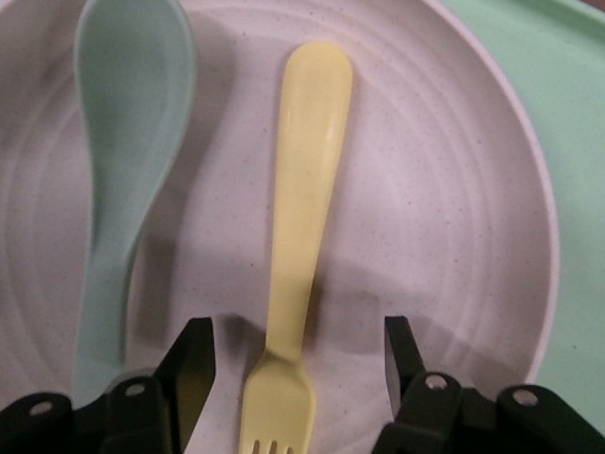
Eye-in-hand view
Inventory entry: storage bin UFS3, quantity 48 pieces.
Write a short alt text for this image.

Pastel fork and spoon on a plate

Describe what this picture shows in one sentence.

A yellow fork and a pale green spoon lie on a speckled pinkish plate over a mint green surface, with two black gripper fingers at the bottom edge.

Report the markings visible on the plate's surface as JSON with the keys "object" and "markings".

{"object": "plate", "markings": ["small dark speckles", "concentric ridges"]}

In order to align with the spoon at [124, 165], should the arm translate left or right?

Left

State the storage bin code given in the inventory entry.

The storage bin code is UFS3.

